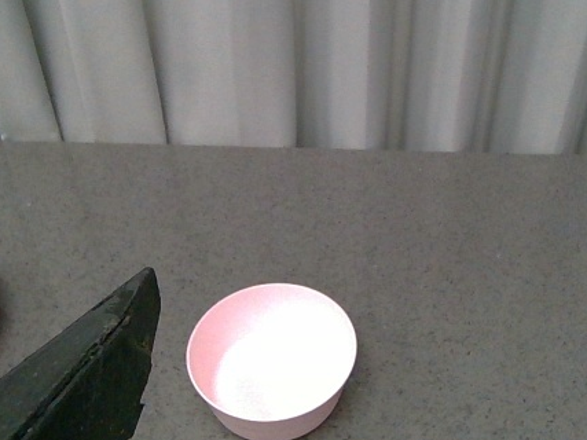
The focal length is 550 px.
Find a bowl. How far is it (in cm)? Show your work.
Location: (274, 348)
Opposite edges: (216, 415), (331, 300)
Size in the image = sqrt((331 - 216)^2 + (415 - 300)^2) = 163 px
Actual size ≈ 12.0 cm
Distance = focal length * actual size / size in the image = 550 * 12.0 / 163 = 40.5 cm
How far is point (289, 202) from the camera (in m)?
0.62
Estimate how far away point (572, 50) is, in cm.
66.1
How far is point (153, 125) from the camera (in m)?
0.72
